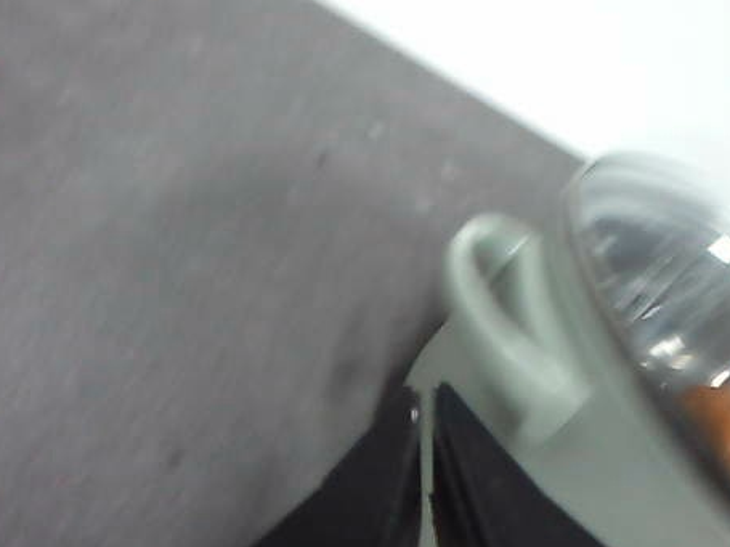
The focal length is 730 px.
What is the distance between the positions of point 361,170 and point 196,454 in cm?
26.8

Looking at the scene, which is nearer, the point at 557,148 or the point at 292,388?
the point at 292,388

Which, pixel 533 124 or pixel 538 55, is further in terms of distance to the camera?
pixel 533 124

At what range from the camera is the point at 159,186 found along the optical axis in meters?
0.39

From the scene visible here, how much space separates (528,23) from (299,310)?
46.0 cm

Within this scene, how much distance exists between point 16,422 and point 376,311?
0.18 metres

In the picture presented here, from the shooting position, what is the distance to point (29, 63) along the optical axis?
41.2cm

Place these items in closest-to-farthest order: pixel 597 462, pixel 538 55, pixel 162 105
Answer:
pixel 597 462
pixel 162 105
pixel 538 55

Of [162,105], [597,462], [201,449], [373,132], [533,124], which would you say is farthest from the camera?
[533,124]

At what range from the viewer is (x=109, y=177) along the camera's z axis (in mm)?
373

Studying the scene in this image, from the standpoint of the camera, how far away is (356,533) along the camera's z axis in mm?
83

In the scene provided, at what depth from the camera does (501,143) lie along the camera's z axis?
0.68 metres

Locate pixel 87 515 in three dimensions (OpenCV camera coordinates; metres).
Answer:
(-0.088, 0.077, 0.249)

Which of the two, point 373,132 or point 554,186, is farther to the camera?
point 554,186

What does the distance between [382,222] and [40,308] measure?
222 millimetres

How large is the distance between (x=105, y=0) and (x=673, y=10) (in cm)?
49.9

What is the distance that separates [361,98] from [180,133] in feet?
0.68

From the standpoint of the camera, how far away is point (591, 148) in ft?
2.48

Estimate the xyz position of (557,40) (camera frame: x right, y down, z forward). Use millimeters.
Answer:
(190, -230, 696)

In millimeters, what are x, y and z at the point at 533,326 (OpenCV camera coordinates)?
(52, 16, 223)

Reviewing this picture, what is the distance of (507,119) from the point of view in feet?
2.43

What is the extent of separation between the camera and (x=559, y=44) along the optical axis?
0.70m

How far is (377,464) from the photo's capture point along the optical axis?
0.10 m
